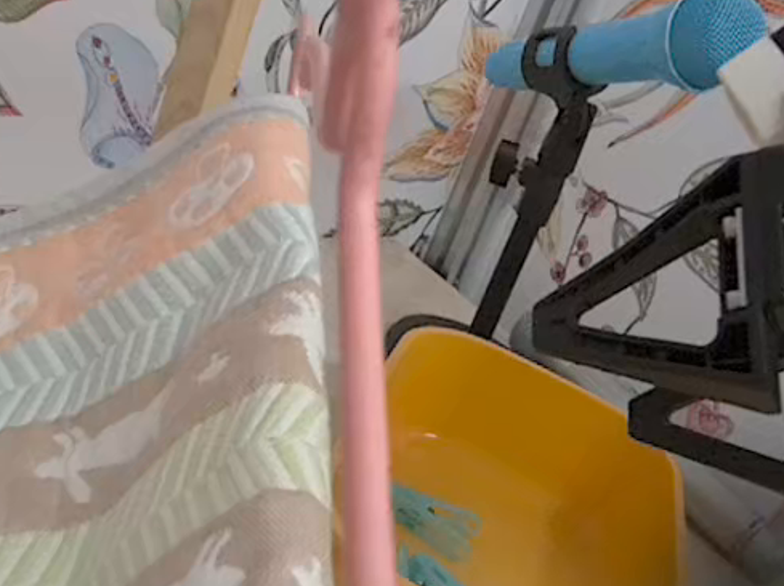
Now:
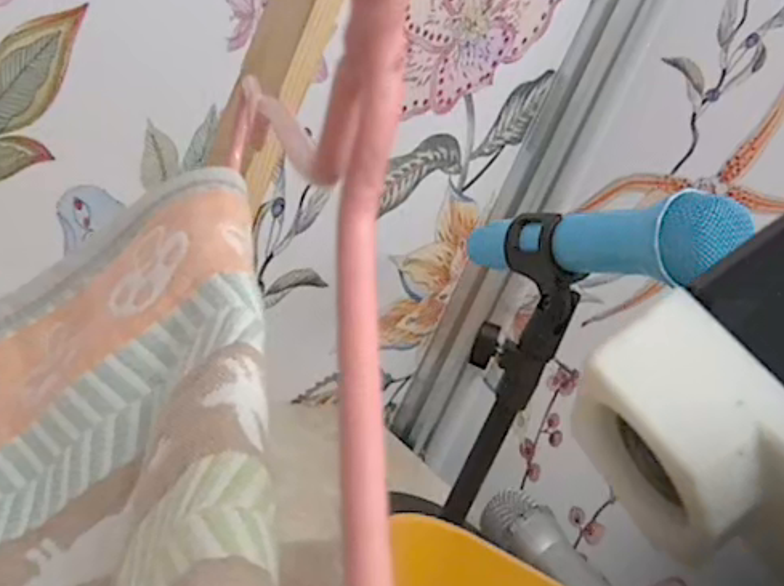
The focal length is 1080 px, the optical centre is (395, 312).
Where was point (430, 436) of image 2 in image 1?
[462, 262]
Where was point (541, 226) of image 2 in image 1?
[556, 39]
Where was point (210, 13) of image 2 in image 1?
out of view
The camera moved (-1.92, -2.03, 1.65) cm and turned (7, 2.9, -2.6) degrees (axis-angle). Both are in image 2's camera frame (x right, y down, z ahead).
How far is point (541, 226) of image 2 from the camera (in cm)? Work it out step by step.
Same point in image 1: (556, 39)
Lens distortion: small, but non-square pixels can throw off triangulation
Depth by eye ≈ 64.8 cm
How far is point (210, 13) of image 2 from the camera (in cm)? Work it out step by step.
Same point in image 1: out of view, so can't triangulate
Depth by eye ≈ 61.6 cm
